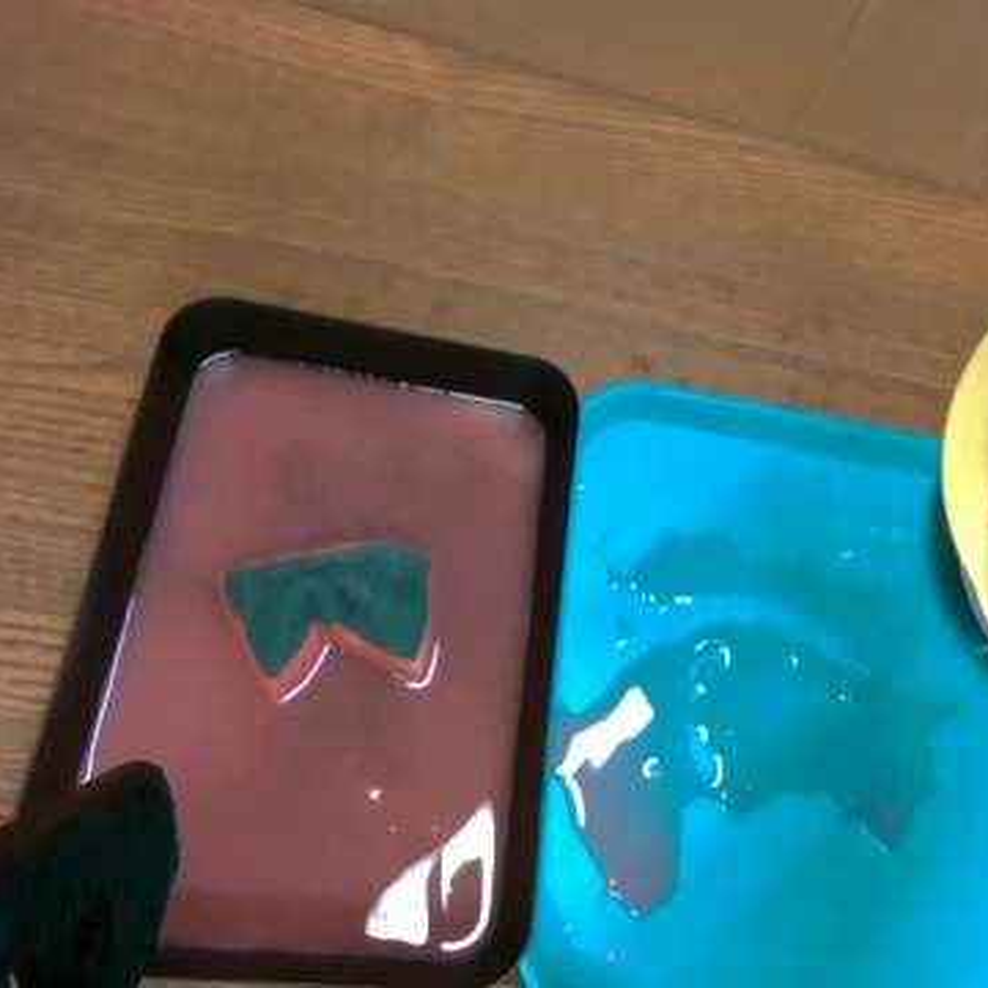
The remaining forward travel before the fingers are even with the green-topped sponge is 0.262 metres.
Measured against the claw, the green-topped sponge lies left.
